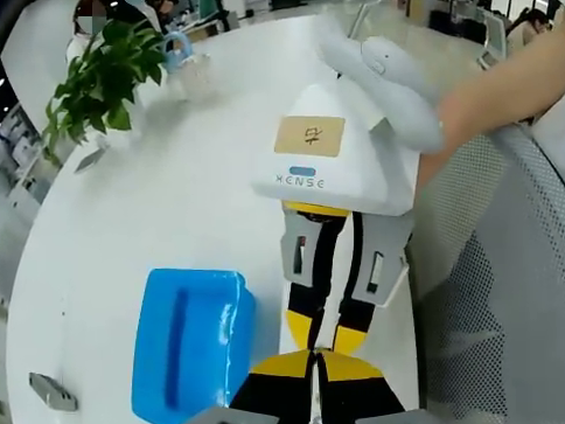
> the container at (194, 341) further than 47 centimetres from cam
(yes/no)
no
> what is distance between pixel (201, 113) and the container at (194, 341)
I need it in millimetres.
493 millimetres
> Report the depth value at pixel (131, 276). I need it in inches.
12.5 inches
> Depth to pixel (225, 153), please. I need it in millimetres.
418 millimetres
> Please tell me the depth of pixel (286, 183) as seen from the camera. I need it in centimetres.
8.4 centimetres
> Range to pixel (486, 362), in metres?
0.147 metres
